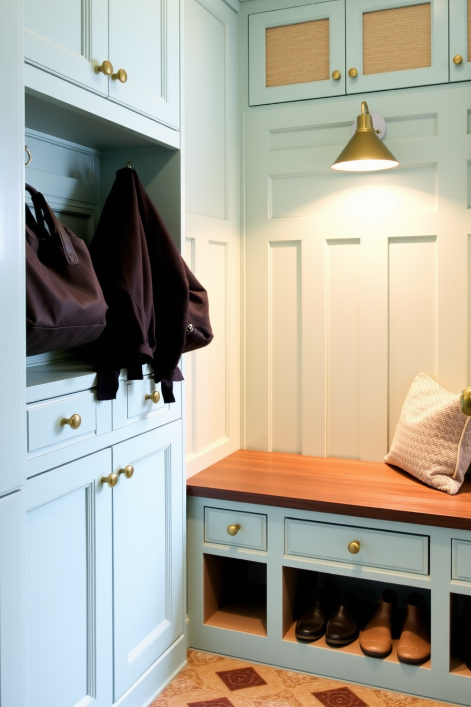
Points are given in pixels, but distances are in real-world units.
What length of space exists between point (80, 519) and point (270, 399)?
130 cm

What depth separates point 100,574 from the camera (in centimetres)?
170

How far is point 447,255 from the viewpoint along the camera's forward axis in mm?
2496

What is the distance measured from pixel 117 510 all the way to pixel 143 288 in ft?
1.94

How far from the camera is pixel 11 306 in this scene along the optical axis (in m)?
1.25

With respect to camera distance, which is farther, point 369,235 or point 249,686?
point 369,235

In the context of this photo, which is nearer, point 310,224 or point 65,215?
point 65,215

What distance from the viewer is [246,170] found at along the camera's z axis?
2778 millimetres

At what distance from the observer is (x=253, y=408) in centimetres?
283

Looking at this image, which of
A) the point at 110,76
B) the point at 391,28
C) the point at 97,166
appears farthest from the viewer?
the point at 391,28

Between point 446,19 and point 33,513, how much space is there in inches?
86.9

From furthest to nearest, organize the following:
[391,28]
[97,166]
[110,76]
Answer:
1. [391,28]
2. [97,166]
3. [110,76]

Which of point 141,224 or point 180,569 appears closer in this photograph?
point 141,224

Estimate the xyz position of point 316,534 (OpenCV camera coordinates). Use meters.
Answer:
(0.26, 0.58, 2.18)

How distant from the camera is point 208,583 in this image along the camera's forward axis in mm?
2330

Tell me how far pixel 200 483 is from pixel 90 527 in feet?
2.32

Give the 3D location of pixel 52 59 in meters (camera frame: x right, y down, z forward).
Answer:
(-0.40, -0.64, 1.45)

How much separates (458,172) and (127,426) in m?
1.54

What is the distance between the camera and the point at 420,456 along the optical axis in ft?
7.67

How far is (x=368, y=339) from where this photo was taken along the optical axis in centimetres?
262

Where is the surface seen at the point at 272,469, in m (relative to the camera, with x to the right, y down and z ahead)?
(0.14, 0.43, 2.52)

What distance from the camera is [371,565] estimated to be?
2.13m

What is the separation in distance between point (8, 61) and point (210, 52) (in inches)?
57.1
